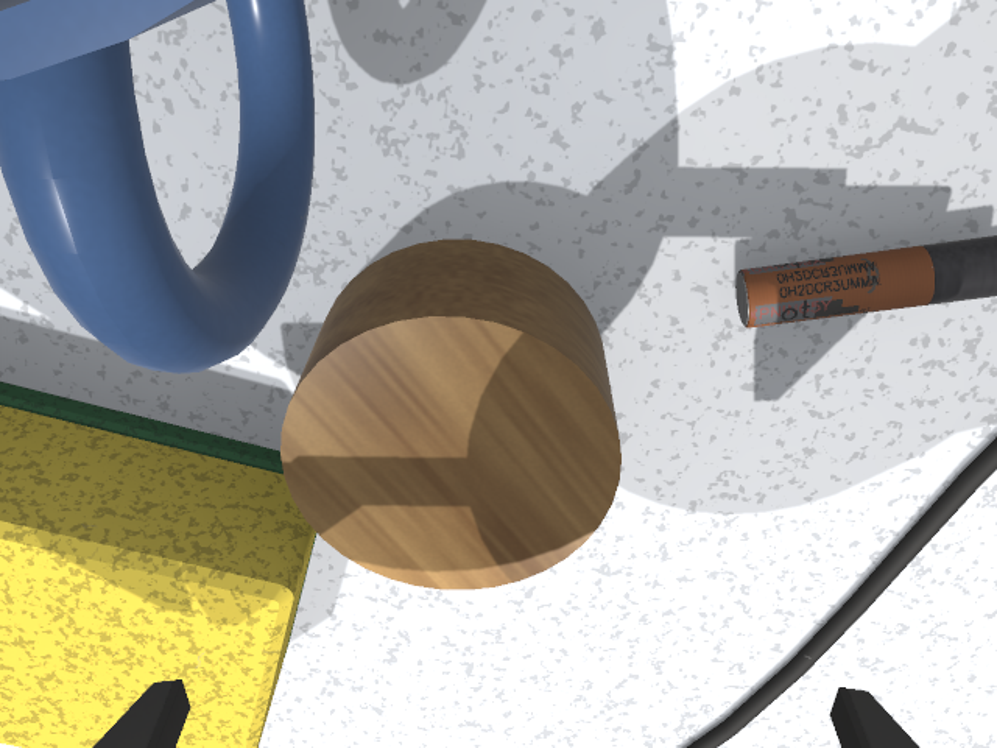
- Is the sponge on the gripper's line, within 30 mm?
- No.
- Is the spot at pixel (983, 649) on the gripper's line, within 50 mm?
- No.
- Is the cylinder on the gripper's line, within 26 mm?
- No.
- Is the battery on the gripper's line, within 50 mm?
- No.
